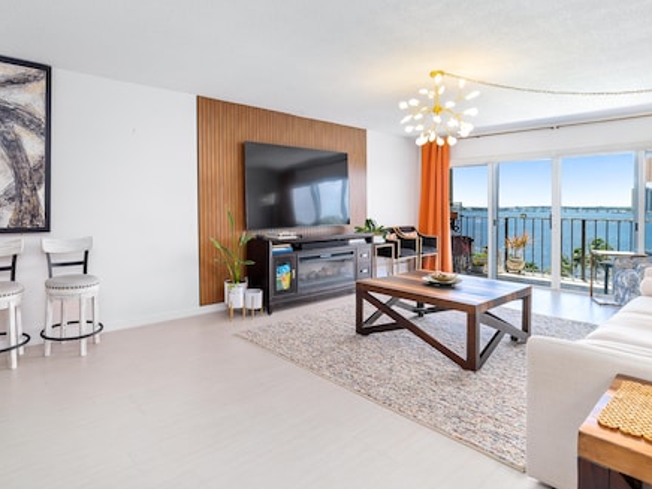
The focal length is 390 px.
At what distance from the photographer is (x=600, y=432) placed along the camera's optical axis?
3.99 ft

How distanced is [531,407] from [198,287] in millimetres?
3262

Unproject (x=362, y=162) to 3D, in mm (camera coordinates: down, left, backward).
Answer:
(-1298, -521, -6159)

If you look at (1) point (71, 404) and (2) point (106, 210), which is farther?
(2) point (106, 210)

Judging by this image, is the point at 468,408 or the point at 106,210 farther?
the point at 106,210

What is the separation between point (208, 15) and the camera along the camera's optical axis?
2288 millimetres

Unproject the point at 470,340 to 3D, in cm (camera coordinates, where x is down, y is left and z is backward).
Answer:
(65, -96, -291)

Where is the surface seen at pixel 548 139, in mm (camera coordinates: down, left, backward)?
(-1503, -3059, -5934)

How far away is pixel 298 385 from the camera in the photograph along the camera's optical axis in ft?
8.60

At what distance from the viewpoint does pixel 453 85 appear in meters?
3.92

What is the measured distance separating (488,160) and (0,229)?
642 cm

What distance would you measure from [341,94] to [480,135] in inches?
126

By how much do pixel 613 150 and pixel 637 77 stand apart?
1860 millimetres

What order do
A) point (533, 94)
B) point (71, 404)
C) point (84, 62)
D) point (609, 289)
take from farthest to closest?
point (609, 289), point (533, 94), point (84, 62), point (71, 404)

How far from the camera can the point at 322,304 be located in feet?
15.7

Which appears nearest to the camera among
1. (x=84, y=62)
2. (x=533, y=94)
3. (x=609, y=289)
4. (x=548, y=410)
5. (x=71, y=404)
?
(x=548, y=410)

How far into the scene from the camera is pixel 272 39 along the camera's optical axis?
8.83 feet

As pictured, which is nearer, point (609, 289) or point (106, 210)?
point (106, 210)

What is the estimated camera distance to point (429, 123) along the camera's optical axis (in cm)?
558

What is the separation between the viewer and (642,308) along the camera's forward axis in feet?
10.1

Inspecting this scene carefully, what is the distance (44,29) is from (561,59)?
12.7 feet

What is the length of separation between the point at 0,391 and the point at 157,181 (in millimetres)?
2190

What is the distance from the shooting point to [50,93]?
2960 mm
